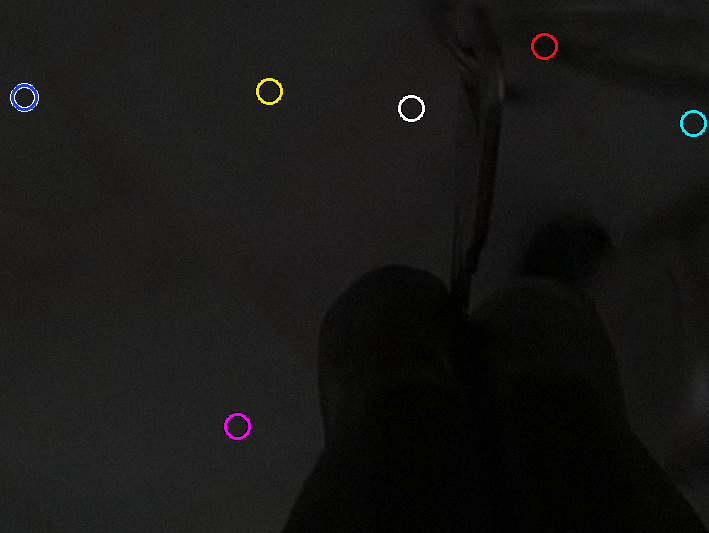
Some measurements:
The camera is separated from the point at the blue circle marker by 64.1 cm.
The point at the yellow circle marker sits 62.5 cm from the camera.
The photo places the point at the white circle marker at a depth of 61.6 cm.
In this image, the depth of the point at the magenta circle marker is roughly 65.8 cm.
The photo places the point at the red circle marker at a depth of 60.5 cm.
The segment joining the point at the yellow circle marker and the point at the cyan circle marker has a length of 29.8 cm.
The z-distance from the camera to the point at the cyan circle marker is 60.1 cm.
